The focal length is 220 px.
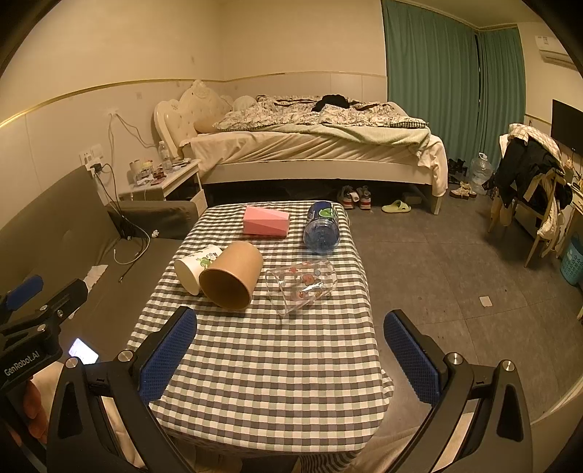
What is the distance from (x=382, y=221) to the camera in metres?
1.468

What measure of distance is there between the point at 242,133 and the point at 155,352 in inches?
63.11

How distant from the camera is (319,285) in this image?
356mm

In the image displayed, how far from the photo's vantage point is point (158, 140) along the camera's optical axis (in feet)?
4.504

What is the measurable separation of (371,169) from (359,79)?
5.775 ft

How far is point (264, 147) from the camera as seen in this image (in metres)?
1.413

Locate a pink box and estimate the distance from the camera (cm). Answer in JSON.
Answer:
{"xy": [266, 221], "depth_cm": 47.7}

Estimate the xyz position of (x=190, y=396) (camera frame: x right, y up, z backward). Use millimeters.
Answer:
(-134, -201, -226)

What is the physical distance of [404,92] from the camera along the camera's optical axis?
2.171 m

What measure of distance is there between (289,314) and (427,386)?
287 millimetres

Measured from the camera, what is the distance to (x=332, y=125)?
1.324 metres

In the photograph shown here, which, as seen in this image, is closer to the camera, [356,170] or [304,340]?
[304,340]

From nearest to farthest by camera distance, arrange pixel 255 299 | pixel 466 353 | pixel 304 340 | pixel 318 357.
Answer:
1. pixel 318 357
2. pixel 304 340
3. pixel 255 299
4. pixel 466 353

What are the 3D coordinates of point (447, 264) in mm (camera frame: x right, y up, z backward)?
(918, -116, -1089)

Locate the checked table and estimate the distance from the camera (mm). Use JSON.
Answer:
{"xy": [270, 364], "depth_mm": 271}

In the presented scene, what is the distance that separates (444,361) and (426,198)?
1932mm

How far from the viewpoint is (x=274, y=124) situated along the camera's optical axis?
4.558 feet

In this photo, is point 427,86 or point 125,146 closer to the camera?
point 125,146

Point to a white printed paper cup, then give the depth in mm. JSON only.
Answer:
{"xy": [193, 268], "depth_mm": 341}

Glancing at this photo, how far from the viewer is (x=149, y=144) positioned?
1.287 meters

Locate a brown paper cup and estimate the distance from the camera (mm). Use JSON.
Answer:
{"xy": [232, 275], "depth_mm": 303}
